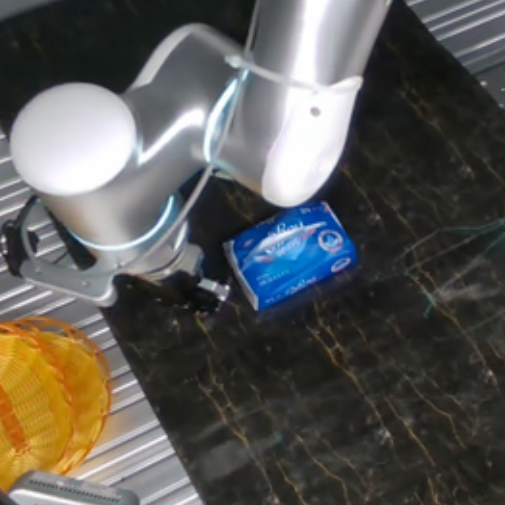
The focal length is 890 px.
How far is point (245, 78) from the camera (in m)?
0.710
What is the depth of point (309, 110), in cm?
68.5
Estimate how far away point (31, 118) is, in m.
0.642
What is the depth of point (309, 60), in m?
0.668
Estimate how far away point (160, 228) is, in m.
0.791
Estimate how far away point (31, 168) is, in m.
0.640
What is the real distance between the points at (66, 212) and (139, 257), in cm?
11.0
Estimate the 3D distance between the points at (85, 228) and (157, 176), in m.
0.074
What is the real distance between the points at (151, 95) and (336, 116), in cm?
14.5
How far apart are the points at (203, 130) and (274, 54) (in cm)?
8.8
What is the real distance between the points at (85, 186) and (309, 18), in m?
0.208
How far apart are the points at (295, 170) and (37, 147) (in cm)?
19.1
